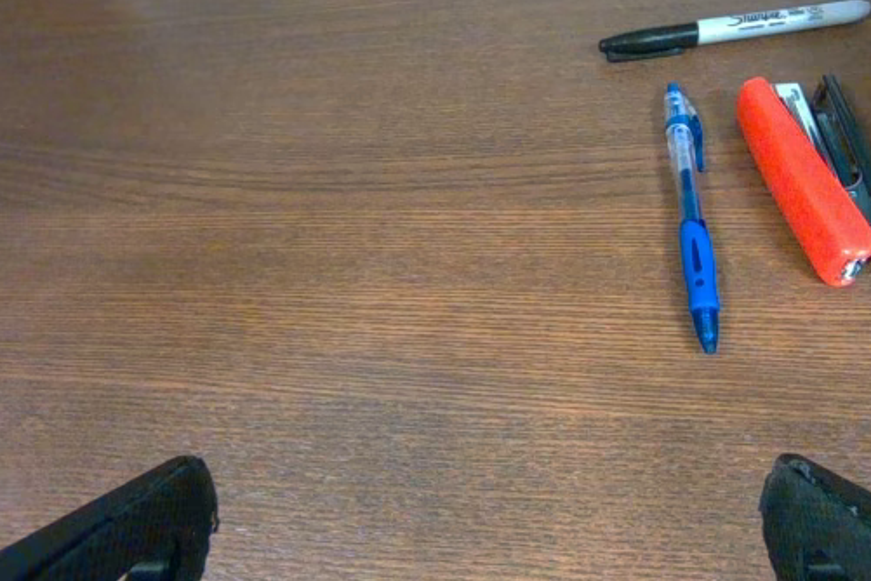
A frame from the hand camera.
Operator: Of the left or right border of the picture, which does the marker at column 658, row 40 sit nearer to?
Robot: right
Operator: Which way should the marker at column 658, row 40 slide to reach the nearer side edge of the photo, right or left?
Robot: right
Operator: Which way should the blue pen at column 685, row 126 slide to get farther from the centre of the photo, left or right?
Robot: right
